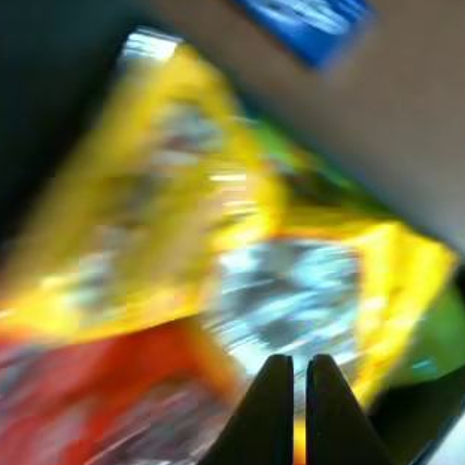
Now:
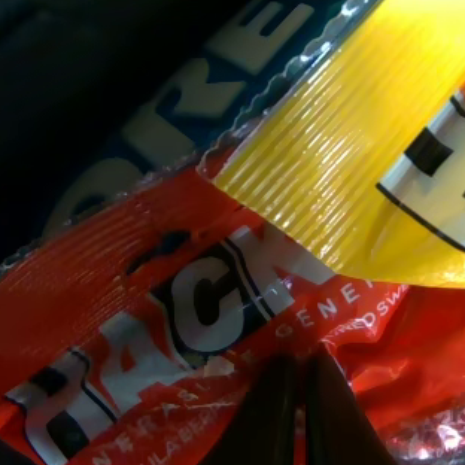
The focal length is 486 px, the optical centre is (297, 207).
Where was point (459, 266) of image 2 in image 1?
[97, 318]
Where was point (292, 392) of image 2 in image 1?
on the gripper
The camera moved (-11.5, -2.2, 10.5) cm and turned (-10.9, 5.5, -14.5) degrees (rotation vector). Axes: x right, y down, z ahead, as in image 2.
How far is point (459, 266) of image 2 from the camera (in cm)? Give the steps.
Match in image 1: (97, 318)
Lens distortion: small
Corrected for the turn = (97, 318) rotated by (10.9, -5.5, 14.5) degrees = (33, 167)
Shift in x = 33 - 459 = -426 px
Pixels from centre = 33 - 297 = -264 px
Depth = (focal length · move right - pixels from centre · move ahead) / shift = (486 · (-11.5) - (-264) · 10.5) / (-426) = (-5589 - (-2772)) / (-426) = -2817 / (-426) = 6.6 cm
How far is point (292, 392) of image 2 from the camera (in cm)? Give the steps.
Match in image 1: it moves with the camera, so can't triangulate
Estimated depth ≈ 8.0 cm
